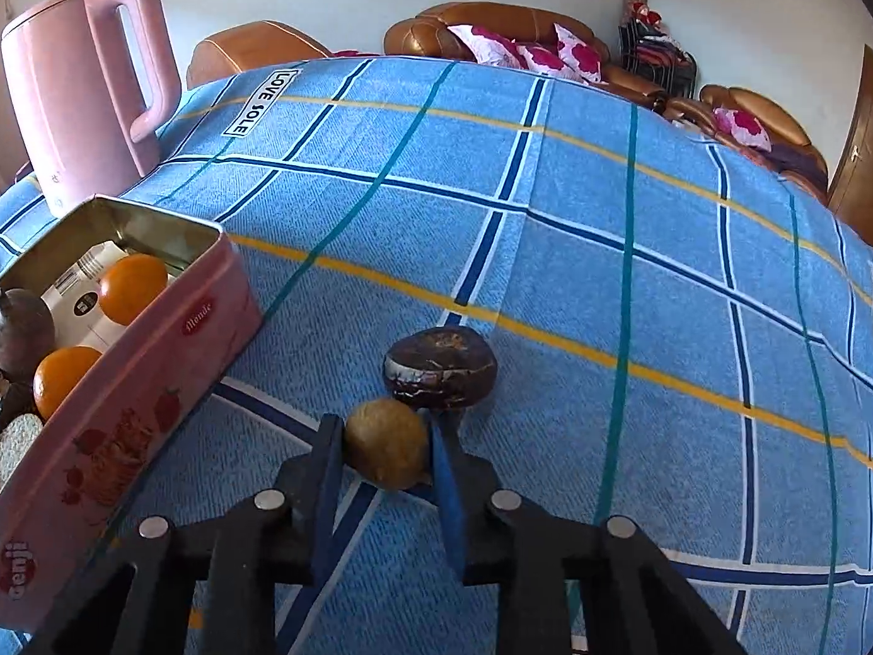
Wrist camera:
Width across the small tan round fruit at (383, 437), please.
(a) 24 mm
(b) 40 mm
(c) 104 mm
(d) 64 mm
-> (a) 24 mm
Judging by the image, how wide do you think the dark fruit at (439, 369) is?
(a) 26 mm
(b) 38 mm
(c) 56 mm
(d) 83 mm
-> (b) 38 mm
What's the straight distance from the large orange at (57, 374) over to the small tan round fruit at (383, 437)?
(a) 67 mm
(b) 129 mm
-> (b) 129 mm
